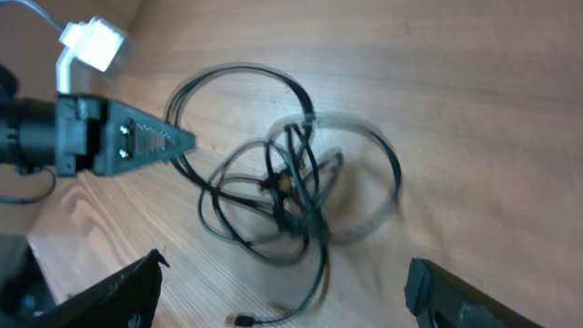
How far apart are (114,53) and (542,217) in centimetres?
37.1

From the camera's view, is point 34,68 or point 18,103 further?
point 34,68

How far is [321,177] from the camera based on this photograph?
35.2 centimetres

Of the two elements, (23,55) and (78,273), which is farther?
(23,55)

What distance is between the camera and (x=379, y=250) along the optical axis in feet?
0.95

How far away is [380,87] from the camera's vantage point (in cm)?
34.4

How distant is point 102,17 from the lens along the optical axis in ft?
2.63

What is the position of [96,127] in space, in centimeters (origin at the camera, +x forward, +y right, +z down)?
(24.3, -16.0, -3.0)

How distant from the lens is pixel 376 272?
28.7cm

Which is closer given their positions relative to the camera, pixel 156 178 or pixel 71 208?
pixel 156 178

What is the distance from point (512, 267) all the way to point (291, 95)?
0.31 metres

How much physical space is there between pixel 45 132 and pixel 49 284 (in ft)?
2.03

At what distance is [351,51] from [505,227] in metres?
0.26

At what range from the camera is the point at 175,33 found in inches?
26.62

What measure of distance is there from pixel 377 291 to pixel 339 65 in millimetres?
269

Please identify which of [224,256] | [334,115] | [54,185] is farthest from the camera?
[54,185]

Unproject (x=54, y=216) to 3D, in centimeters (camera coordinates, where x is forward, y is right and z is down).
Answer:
(74.7, -60.1, 13.4)

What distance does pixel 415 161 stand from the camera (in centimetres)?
29.7

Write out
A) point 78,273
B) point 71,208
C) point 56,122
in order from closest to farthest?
point 56,122, point 78,273, point 71,208

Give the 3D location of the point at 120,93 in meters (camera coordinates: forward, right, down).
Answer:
(0.746, -0.431, -0.177)

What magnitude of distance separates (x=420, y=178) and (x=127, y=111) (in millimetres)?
276

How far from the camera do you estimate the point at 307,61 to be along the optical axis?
421 mm

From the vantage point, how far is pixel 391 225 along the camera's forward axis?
0.958 feet
